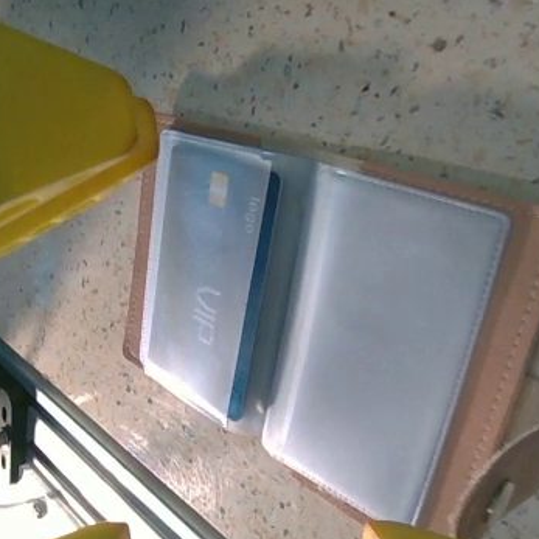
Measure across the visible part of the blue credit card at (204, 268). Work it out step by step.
Real span ≈ 9.3 cm
Endpoints: (185, 400), (223, 145)
Span in the image = √((223 - 185)² + (400 - 145)²) = 258 px
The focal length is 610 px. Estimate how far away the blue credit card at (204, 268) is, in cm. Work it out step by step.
Distance from the camera = focal length · real span / span in the image = 610 · 9.3 / 258 = 22.0 cm
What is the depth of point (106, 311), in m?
0.287
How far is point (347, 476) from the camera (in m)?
0.183
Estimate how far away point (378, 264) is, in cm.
16.4
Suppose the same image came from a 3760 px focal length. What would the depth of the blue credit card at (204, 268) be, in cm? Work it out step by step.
Distance from the camera = focal length · real span / span in the image = 3760 · 9.3 / 258 = 135.5 cm
